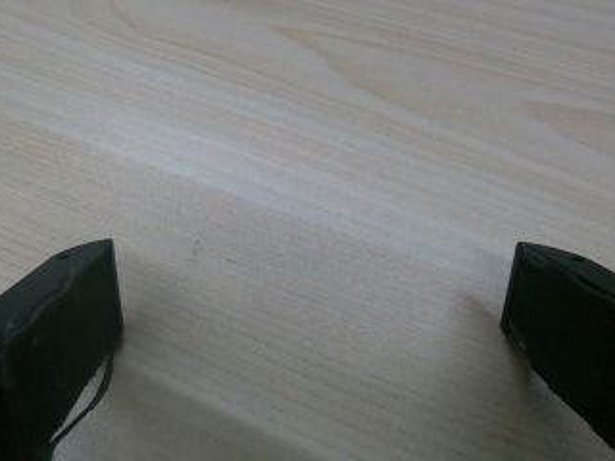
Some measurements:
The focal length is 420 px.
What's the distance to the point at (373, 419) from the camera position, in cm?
11.3 cm.
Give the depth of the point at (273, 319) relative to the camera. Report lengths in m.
Maybe 0.122 m.
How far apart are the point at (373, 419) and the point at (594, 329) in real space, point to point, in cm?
~5.9 cm
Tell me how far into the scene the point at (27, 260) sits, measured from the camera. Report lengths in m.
It's 0.125 m away.
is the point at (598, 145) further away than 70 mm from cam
yep
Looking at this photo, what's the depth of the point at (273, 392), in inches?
About 4.5 in.
